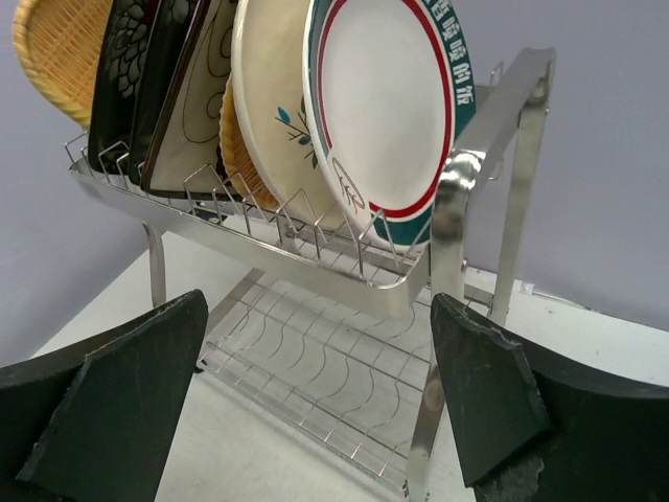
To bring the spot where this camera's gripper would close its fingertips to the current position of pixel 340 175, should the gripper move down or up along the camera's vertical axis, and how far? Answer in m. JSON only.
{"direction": "up", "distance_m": 0.065}

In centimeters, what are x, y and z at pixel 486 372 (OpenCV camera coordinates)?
(3.6, 2.8, 9.8)

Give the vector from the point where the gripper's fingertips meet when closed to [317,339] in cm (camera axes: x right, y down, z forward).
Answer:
(-2.2, 11.3, 50.0)

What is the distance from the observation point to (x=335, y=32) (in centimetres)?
24.3

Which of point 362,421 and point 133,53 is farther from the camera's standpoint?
point 362,421

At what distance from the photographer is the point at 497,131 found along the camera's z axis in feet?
0.74

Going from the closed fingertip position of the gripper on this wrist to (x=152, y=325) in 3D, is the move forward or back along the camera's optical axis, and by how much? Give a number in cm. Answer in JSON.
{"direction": "back", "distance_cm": 4.3}

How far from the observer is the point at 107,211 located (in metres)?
0.83

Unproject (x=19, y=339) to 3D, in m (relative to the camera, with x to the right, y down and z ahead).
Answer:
(-0.585, 0.152, 0.750)

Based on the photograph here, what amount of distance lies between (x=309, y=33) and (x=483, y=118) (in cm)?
10.9

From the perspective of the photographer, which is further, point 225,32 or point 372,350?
point 372,350

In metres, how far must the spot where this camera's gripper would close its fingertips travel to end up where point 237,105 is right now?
0.14

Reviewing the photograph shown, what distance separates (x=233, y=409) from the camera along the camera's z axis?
0.59 m

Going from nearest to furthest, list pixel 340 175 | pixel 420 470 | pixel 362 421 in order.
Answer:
pixel 340 175 → pixel 420 470 → pixel 362 421

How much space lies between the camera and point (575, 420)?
6.2 cm

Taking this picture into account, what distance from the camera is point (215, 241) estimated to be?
0.983ft

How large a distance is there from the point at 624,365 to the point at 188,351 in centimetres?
59.9

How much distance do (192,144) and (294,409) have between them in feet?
1.37

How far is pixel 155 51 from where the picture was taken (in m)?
0.28

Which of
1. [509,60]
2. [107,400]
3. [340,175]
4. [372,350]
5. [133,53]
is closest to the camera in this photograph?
[107,400]

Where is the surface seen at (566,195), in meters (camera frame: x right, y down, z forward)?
(0.296, -0.080, 0.521)

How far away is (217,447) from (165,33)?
0.50 meters

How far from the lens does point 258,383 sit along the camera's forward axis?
24.18 inches

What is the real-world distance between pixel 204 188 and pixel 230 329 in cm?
43.3

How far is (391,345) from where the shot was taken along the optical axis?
0.62m

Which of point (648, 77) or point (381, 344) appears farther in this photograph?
point (381, 344)

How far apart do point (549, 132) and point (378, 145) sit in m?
0.30
